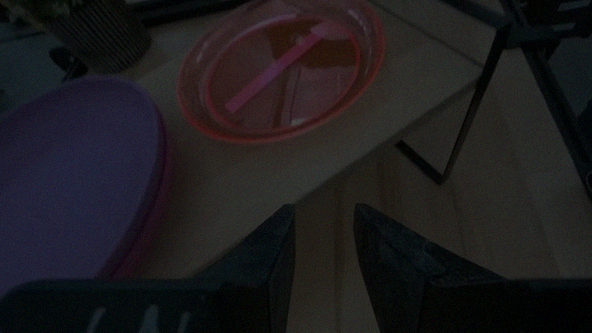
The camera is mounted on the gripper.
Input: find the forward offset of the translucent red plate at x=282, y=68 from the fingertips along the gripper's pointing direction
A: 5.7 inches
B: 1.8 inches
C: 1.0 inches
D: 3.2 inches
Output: A
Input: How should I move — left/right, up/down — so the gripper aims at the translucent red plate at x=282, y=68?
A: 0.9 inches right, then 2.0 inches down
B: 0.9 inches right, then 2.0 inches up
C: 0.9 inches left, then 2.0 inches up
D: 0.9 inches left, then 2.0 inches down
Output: C
